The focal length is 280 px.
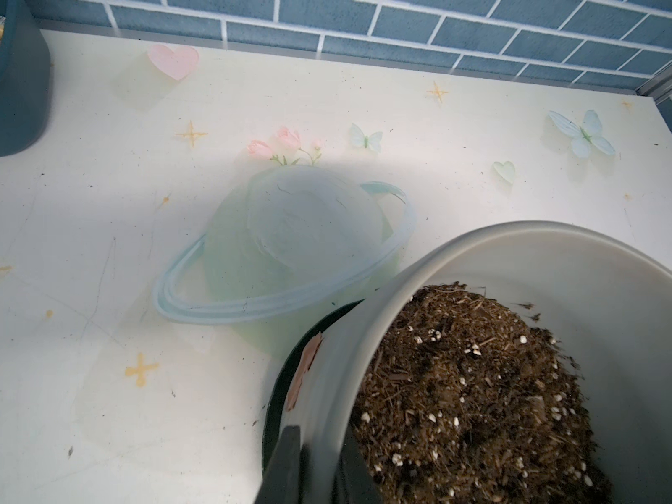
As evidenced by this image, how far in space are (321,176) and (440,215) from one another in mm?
148

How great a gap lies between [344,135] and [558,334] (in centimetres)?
27.6

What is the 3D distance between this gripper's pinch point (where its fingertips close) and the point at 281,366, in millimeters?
155

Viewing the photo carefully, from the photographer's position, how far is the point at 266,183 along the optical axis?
0.964 feet

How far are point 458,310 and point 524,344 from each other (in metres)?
0.043

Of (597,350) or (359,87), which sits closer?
(597,350)

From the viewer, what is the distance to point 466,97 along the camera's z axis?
434 mm

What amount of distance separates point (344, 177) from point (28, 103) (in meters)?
0.285

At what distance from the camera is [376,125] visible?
1.198ft

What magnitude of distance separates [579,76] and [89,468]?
81.0cm

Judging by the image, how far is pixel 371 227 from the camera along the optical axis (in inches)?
12.26

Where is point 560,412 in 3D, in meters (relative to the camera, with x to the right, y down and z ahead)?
(0.125, 0.084, 0.161)

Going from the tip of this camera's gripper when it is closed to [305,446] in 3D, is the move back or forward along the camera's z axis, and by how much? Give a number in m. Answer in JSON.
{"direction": "back", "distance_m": 0.017}

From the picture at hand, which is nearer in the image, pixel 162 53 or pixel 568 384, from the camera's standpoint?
pixel 568 384

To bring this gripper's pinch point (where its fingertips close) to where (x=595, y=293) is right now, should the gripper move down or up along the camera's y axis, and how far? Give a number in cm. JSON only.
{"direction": "up", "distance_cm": 3.7}

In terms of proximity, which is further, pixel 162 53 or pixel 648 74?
pixel 648 74

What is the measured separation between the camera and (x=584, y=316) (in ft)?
0.505

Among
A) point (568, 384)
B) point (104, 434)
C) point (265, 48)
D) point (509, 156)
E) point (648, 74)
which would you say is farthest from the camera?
point (648, 74)

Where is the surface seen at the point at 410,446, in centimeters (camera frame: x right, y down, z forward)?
(3.8, 9.3, 14.2)

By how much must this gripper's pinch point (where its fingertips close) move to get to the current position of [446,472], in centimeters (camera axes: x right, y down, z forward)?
(6.3, 5.0, 5.2)

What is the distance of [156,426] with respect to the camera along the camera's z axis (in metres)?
0.197

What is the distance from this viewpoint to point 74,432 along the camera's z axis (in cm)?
18.2

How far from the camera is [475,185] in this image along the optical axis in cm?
38.0

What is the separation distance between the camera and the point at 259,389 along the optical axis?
8.90 inches

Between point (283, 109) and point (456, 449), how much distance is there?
337 mm

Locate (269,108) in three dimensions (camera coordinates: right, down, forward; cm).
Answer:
(-7.8, -15.3, 32.9)

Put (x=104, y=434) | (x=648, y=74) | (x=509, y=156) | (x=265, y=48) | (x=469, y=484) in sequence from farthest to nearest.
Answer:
1. (x=648, y=74)
2. (x=509, y=156)
3. (x=265, y=48)
4. (x=104, y=434)
5. (x=469, y=484)
